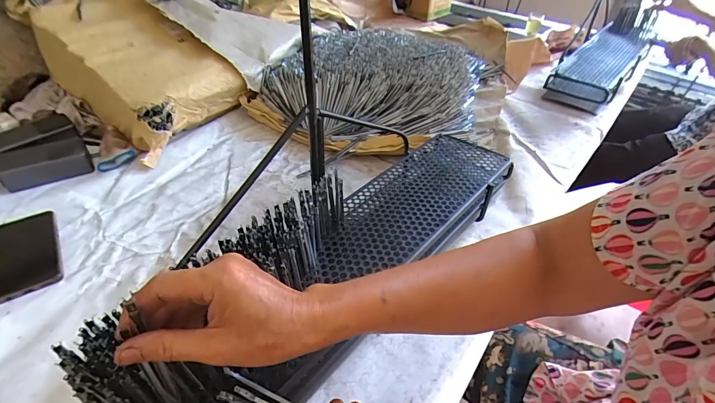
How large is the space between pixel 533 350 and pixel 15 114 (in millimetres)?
1041

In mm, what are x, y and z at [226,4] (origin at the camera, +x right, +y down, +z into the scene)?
(-371, -557, 1010)

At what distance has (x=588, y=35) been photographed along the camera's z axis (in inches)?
47.11

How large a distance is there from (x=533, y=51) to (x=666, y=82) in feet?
5.128

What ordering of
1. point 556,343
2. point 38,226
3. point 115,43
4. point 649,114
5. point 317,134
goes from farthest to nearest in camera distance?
1. point 649,114
2. point 115,43
3. point 38,226
4. point 556,343
5. point 317,134

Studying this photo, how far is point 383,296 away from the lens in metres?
0.272

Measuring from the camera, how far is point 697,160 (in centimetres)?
22.0

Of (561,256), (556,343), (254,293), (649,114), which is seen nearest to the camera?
(254,293)

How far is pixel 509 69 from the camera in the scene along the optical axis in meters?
1.086

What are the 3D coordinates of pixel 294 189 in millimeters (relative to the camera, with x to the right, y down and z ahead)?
(-116, -21, 657)

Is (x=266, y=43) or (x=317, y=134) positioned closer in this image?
(x=317, y=134)

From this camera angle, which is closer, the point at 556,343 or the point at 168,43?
the point at 556,343

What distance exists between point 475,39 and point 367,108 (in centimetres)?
59.3

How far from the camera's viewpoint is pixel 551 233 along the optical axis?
0.982 ft

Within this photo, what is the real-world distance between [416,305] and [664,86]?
257.7 centimetres

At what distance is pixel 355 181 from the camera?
685 millimetres

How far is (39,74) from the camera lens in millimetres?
831

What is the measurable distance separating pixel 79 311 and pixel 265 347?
0.373 meters

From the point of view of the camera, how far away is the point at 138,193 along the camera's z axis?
64.1cm

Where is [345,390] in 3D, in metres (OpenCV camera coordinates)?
(-0.013, 0.205, 0.388)

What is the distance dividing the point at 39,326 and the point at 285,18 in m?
0.893

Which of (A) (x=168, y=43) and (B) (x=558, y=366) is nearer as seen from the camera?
(B) (x=558, y=366)

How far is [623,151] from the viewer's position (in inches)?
38.14
